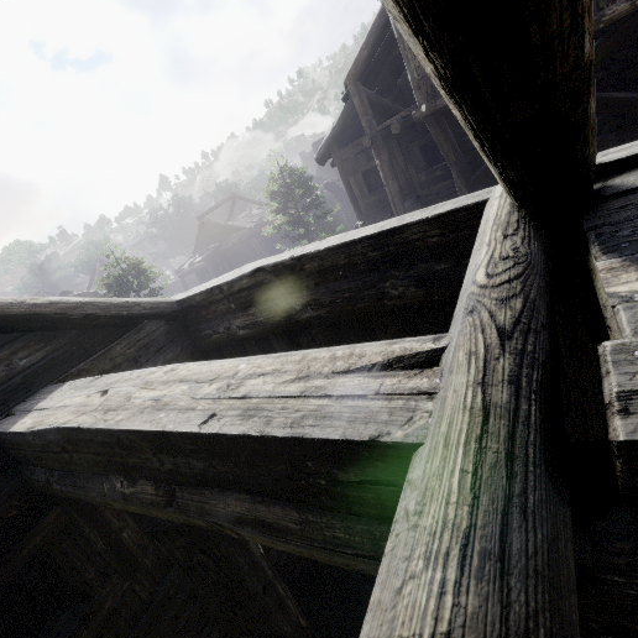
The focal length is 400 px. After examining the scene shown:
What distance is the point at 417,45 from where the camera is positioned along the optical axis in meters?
1.17

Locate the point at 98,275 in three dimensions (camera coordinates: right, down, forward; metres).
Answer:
(-27.98, -5.52, 50.11)

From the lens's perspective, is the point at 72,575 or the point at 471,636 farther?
the point at 72,575

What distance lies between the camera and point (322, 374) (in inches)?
68.1

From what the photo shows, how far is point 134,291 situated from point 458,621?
24.0 meters

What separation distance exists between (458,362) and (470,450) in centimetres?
40

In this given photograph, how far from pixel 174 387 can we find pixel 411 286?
7.35ft

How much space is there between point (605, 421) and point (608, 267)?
2.84 m

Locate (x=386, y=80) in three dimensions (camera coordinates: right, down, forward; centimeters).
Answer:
(259, -911, 1571)

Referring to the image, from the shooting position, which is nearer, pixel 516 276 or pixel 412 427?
pixel 412 427

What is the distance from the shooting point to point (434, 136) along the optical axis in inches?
416

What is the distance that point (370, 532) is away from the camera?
145 cm

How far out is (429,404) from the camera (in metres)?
1.27

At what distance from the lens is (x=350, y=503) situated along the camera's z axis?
1463 mm

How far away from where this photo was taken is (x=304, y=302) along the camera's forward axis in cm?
424

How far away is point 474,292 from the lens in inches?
67.6

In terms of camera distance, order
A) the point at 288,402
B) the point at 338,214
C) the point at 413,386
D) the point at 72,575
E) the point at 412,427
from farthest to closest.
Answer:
1. the point at 338,214
2. the point at 72,575
3. the point at 288,402
4. the point at 413,386
5. the point at 412,427

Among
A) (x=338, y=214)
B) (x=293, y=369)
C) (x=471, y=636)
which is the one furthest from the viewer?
(x=338, y=214)

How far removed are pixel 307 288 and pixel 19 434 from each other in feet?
8.96

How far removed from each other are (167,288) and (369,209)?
115 feet

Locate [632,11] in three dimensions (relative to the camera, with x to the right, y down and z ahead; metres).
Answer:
(5.82, -5.69, 7.73)

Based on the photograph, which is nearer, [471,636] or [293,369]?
[471,636]

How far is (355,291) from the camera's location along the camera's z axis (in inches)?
153
